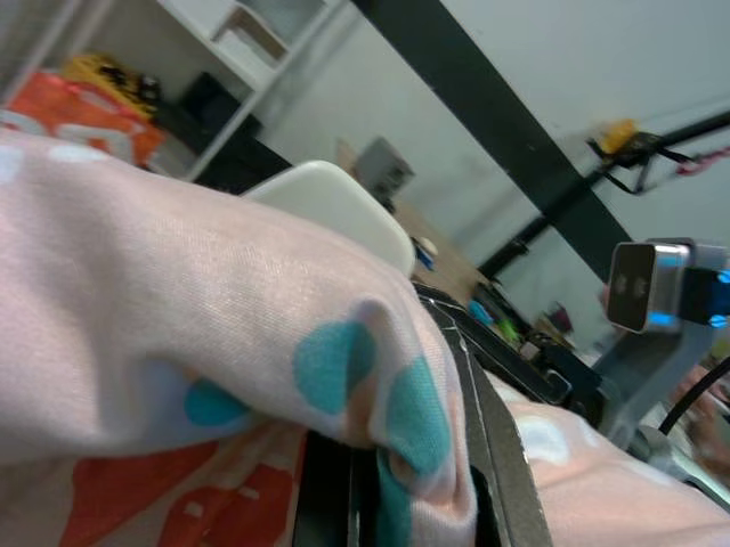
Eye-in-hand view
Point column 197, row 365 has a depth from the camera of 2.4 inches.
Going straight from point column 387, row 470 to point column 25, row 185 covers 2.6 inches.
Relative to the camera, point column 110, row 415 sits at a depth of 2.6 inches.
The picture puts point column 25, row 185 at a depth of 2.7 inches.
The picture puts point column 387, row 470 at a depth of 2.5 inches.
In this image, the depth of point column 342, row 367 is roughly 2.4 inches.
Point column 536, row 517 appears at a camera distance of 2.5 inches.
